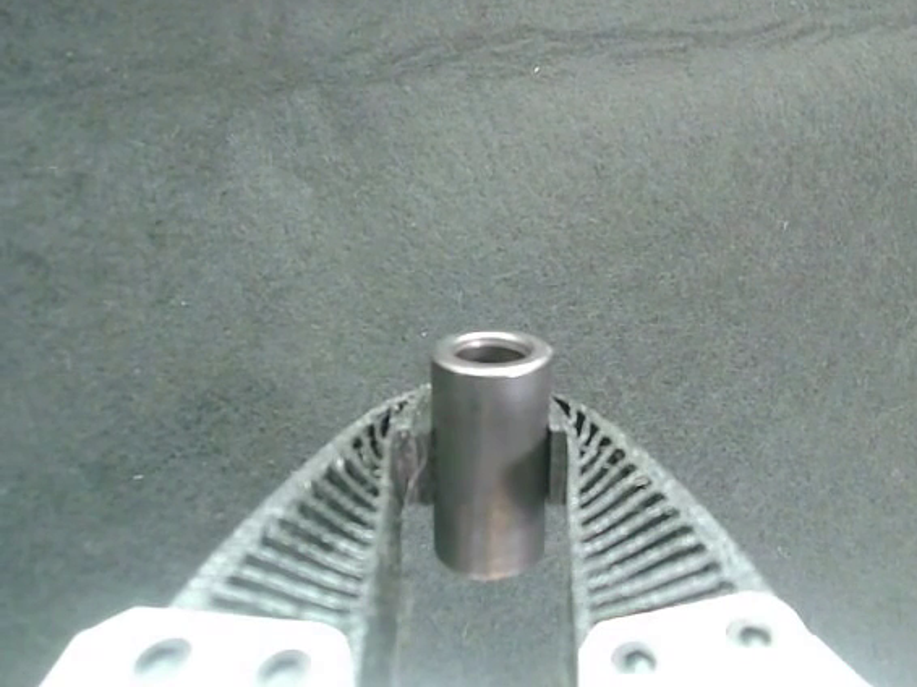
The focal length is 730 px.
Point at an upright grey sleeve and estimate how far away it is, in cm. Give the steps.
Position in the image: (490, 396)
Endpoints: (482, 579), (488, 331)
Apparent size = sqrt((488 - 482)**2 + (579 - 331)**2) = 248 px
Actual size ~ 4.0 cm
Depth = focal length * actual size / apparent size = 730 * 4.0 / 248 = 11.8 cm
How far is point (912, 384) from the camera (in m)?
0.226
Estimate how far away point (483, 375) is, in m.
0.113
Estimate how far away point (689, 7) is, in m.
0.267
